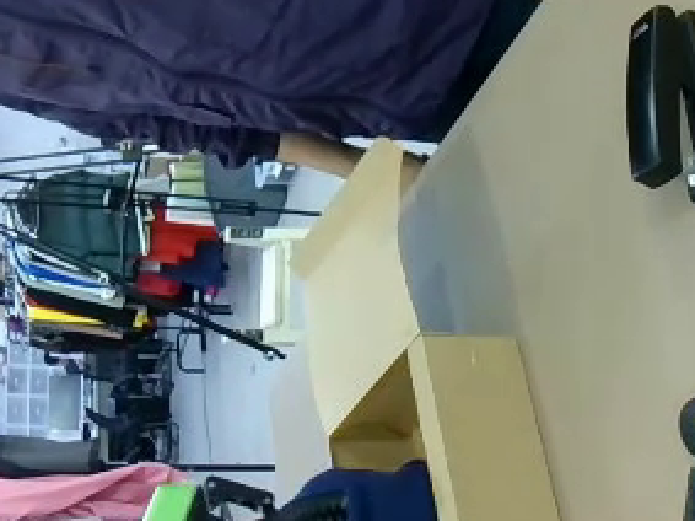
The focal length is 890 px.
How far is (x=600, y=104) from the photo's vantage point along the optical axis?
1.986 feet

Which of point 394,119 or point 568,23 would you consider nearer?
point 568,23

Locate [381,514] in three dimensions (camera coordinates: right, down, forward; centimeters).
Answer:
(2.4, 19.5, 66.3)

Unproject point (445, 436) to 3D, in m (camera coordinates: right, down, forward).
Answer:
(0.069, 0.126, 0.627)

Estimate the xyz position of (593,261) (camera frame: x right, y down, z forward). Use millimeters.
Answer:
(171, 1, 606)

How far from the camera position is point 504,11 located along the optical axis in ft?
2.83

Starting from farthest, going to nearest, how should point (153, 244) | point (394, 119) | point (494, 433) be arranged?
point (153, 244) > point (394, 119) > point (494, 433)

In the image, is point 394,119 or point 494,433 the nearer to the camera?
point 494,433

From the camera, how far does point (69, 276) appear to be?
4.78 m

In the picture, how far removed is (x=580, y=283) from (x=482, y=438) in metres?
0.13

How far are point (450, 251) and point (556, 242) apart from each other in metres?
0.18

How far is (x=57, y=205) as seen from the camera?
4.41 metres

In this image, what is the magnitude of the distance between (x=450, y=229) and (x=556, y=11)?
239 millimetres

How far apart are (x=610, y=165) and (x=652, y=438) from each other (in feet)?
0.62

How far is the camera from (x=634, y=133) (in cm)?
48.7

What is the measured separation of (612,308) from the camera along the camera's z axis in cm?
58.0

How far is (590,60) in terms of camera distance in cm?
61.7

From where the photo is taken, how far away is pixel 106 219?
15.335 ft

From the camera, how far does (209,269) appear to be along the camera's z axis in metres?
5.17

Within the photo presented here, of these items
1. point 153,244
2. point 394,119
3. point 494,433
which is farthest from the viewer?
point 153,244

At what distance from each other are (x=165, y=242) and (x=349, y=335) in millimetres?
4290

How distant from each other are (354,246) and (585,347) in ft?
0.89
